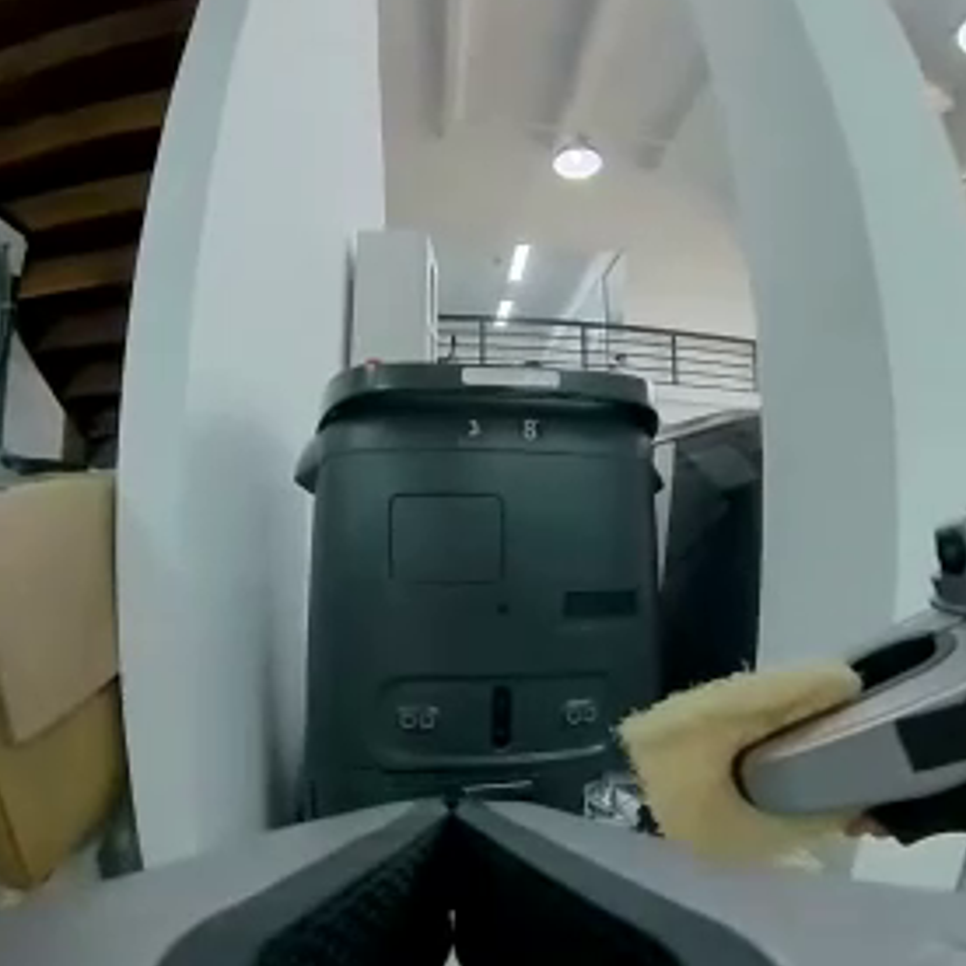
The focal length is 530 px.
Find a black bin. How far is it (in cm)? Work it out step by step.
Position in the image: (481, 589)
Edge pixels: (311, 588), (661, 583)
Apparent span = √((661 − 311)² + (588 − 583)²) = 350 px
True span ≈ 52.6 cm
Distance = focal length × true span / apparent span = 530 × 52.6 / 350 = 79.7 cm
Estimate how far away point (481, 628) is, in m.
0.727
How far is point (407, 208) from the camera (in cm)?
473.9
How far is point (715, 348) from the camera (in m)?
6.007
